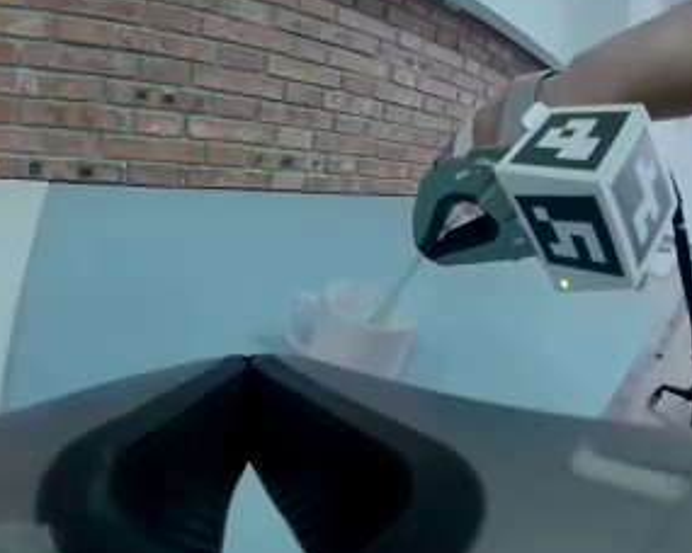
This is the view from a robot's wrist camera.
distance from camera to the spot at pixel (280, 277)?
The camera is 0.517 m from the spot at pixel (280, 277).
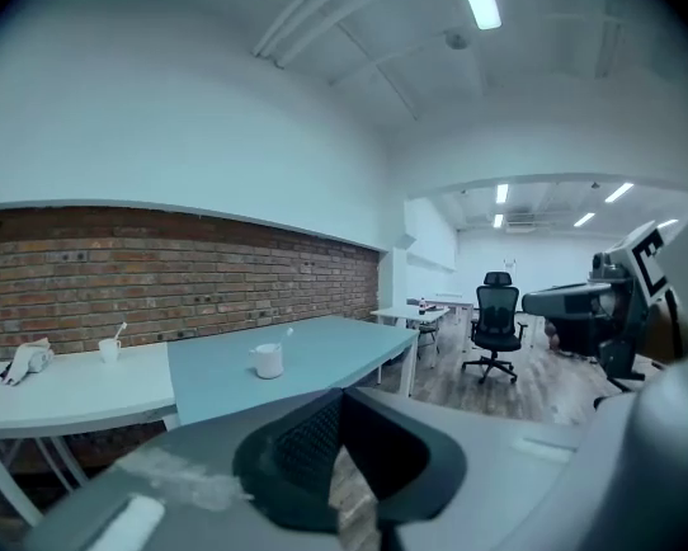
distance from camera to the spot at pixel (310, 180)?
The camera is 1.276 m from the spot at pixel (310, 180).
